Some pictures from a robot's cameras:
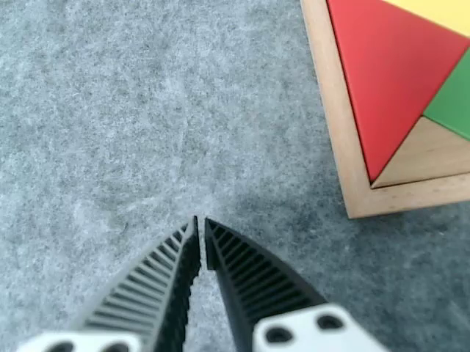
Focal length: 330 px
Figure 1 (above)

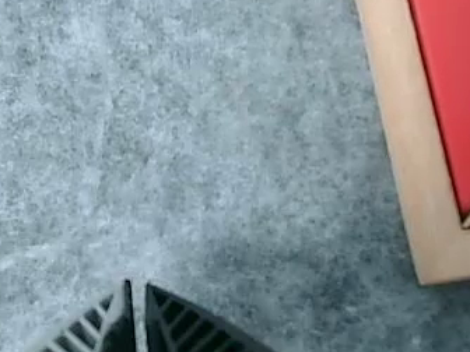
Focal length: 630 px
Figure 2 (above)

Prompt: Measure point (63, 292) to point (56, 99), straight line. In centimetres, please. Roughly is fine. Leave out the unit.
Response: 5

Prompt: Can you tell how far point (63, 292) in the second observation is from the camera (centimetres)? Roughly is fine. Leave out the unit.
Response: 15

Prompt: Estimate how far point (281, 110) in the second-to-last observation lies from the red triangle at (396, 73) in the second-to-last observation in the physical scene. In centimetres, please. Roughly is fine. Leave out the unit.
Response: 5

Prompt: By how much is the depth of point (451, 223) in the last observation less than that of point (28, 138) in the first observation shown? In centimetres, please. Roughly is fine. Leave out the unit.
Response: 5

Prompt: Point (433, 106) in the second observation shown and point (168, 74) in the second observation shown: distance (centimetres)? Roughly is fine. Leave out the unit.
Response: 6

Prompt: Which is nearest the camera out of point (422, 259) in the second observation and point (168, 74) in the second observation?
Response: point (422, 259) in the second observation

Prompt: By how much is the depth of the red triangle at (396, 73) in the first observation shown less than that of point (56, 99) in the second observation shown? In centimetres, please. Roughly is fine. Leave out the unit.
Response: 3

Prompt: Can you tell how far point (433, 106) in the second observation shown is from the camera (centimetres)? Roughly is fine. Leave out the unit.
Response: 14

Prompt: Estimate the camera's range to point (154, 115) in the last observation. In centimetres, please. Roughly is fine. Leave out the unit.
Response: 15

